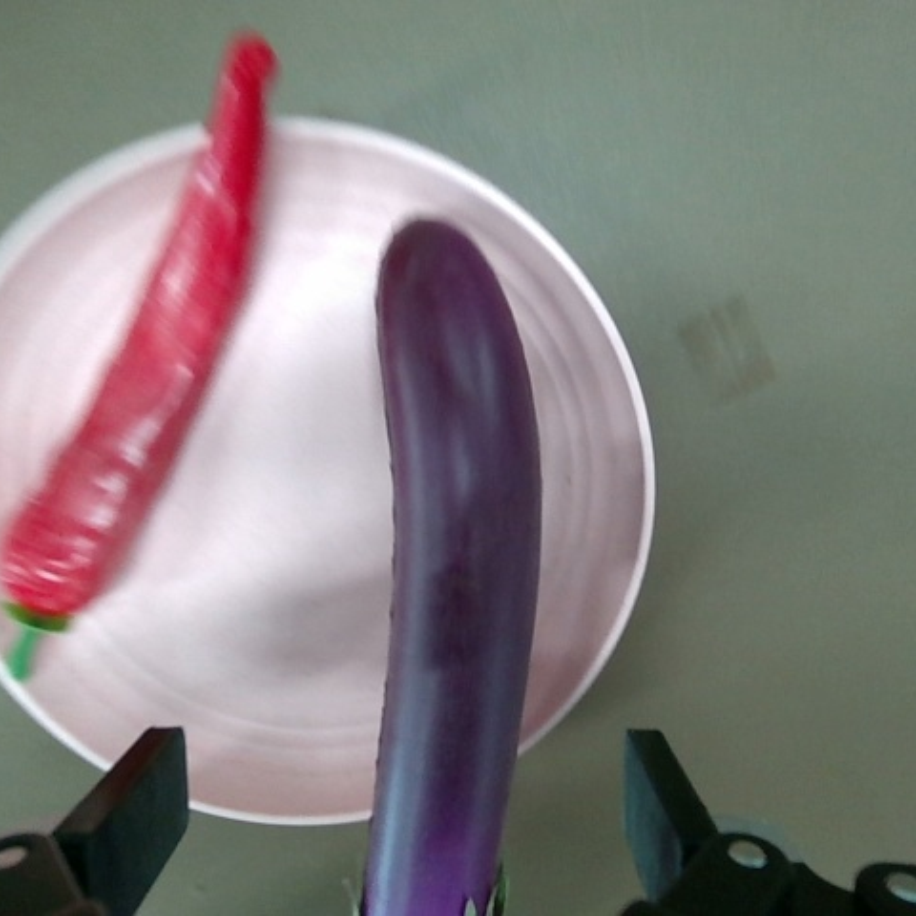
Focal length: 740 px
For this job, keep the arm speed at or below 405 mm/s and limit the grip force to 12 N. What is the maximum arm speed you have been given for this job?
The maximum arm speed is 405 mm/s.
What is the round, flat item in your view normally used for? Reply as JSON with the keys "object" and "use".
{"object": "plate", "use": "holding or serving food"}
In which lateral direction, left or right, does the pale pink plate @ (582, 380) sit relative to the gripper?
Right.
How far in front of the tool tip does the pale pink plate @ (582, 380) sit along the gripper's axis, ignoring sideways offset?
5.2 centimetres.
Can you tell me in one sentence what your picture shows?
A red chili pepper and a purple eggplant are over a pale pink plate on a grey-green surface, with dark gripper jaws at the bottom corners.
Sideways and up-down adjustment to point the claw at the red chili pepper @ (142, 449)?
Left: 7.5 centimetres, up: 6.3 centimetres.
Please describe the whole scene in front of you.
I see a round, pale pink plate on a plain grey-green surface. A glossy red chili pepper with a green stem is on the left of the plate, and a long purple eggplant extends over it from the bottom of the view. The two dark jaws of my gripper are visible at the lower left and lower right.
